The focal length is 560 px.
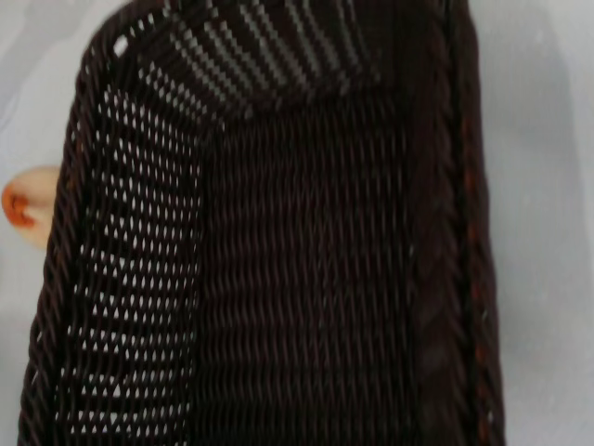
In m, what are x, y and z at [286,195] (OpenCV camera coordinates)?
(-0.010, -0.016, 0.320)

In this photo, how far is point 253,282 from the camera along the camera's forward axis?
12.42 inches

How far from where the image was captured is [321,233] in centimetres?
30.5

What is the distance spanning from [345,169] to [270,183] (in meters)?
0.047

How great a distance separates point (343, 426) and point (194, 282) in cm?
12.0

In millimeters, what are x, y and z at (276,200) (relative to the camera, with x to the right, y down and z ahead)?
(-16, -14, 323)

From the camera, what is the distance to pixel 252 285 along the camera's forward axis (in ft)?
1.033

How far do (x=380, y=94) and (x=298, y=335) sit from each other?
0.451ft

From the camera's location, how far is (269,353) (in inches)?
11.81

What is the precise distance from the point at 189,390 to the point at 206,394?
11 mm

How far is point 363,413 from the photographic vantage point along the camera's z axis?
27.1 cm

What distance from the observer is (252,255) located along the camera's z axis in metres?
0.320

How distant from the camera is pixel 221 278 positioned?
1.067 ft

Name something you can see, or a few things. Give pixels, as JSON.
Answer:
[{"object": "pastry", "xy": [26, 206]}]

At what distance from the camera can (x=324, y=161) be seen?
0.315m
